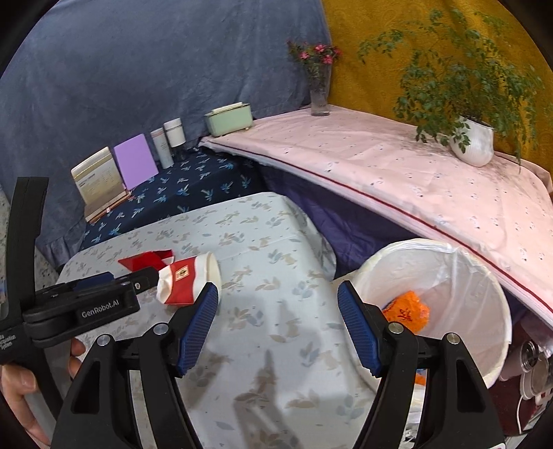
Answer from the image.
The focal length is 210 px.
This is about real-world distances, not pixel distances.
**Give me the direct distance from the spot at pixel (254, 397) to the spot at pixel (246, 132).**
The distance is about 0.88 metres.

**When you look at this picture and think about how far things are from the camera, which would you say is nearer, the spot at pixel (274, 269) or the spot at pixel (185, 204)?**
the spot at pixel (274, 269)

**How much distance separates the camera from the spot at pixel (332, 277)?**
About 0.57 metres.

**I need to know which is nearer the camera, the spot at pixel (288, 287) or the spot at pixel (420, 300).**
Closer: the spot at pixel (288, 287)

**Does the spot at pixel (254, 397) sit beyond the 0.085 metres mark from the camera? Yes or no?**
Yes

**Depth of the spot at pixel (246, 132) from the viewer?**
0.82 metres from the camera.

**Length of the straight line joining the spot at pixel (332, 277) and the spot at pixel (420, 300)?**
It's about 0.28 metres.

